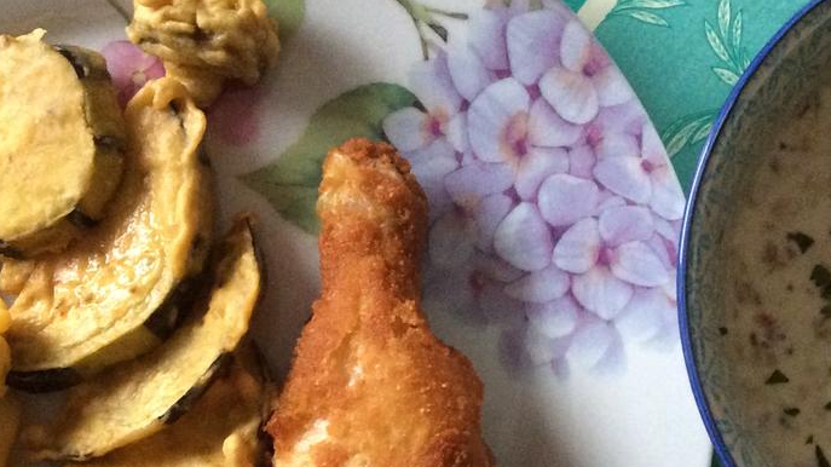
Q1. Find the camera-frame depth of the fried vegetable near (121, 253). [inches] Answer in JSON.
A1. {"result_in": 13.7}

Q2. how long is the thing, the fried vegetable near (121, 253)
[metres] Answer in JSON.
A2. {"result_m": 0.072}

